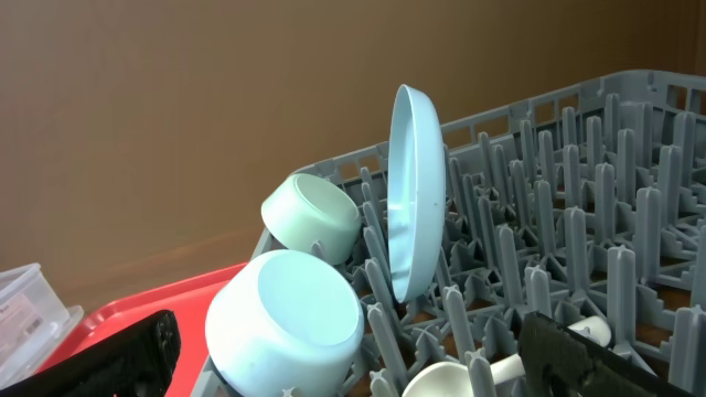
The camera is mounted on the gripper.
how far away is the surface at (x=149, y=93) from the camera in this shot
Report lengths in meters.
The depth is 0.567 m.

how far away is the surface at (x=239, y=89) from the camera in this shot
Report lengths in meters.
The depth is 0.567 m.

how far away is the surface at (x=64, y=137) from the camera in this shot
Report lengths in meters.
The depth is 0.595 m.

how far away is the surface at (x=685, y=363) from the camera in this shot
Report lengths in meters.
The depth is 0.184 m.

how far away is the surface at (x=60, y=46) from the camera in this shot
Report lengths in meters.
The depth is 0.540 m.

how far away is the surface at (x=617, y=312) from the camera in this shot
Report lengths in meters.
The depth is 0.236 m.

